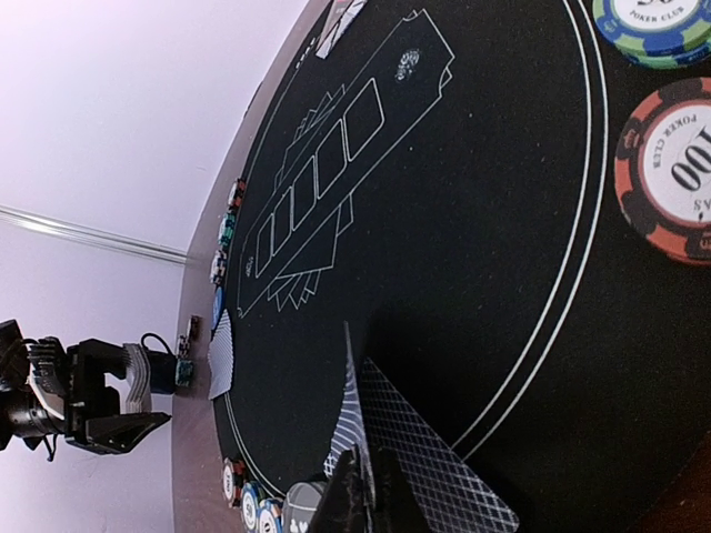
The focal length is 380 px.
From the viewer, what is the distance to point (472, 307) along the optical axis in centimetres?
10.9

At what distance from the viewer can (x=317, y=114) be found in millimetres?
266

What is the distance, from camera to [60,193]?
68.4 cm

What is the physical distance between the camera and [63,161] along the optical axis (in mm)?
618

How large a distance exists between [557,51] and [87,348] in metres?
0.412

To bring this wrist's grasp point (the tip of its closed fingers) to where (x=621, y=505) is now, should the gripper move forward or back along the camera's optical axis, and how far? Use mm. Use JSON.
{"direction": "back", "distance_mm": 36}

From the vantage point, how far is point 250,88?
1.928 ft

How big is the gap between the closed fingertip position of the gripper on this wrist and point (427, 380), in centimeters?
3.6

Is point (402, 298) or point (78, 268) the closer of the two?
point (402, 298)

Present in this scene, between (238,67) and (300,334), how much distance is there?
0.531 meters

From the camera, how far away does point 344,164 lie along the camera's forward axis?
0.676 feet

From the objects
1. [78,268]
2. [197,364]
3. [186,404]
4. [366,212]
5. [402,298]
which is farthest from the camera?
[78,268]

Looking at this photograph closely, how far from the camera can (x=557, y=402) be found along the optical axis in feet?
0.256

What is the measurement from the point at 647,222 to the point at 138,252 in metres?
1.025

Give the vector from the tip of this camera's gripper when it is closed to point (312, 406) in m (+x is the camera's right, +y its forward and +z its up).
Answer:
(-0.025, 0.085, -0.017)

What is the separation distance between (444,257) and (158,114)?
675mm

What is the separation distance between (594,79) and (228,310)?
35.3 cm

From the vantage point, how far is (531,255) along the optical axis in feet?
0.311

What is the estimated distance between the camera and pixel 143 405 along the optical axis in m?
0.293

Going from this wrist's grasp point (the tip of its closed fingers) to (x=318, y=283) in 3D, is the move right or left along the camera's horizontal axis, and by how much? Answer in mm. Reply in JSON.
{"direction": "left", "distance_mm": 24}

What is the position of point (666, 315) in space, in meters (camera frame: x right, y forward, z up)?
(0.064, 0.061, -0.011)

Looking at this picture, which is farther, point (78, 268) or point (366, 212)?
point (78, 268)

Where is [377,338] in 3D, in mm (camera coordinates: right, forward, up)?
(6, 146, -29)

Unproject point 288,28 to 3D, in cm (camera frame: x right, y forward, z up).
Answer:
(-11.4, 50.6, 36.9)

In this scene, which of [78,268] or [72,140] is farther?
[78,268]

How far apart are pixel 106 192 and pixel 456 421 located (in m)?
0.888

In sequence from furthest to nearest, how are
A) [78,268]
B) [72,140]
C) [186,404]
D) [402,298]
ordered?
1. [78,268]
2. [72,140]
3. [186,404]
4. [402,298]
